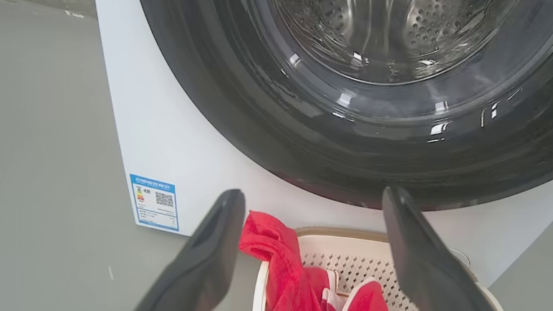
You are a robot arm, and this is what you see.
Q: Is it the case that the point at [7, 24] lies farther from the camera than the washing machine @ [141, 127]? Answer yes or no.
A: Yes.
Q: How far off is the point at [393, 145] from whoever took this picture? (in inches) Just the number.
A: 15.9
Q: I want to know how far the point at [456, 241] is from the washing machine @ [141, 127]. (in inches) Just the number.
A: 18.0
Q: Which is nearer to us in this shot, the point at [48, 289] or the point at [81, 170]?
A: point at [48, 289]
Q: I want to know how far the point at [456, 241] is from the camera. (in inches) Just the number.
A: 18.4
